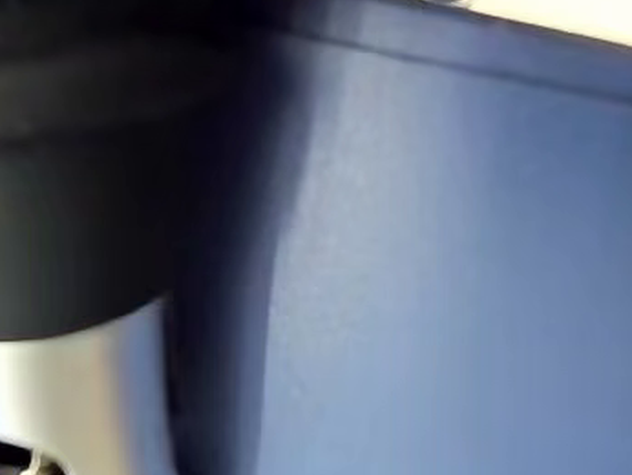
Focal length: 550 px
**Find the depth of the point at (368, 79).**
Roughly 8.3 cm

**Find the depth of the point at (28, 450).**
Roughly 7.7 cm

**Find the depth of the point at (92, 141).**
Roughly 6.1 cm

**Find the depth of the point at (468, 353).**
Roughly 9.7 cm

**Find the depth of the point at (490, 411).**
Roughly 9.9 cm

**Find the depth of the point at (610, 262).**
Roughly 9.3 cm

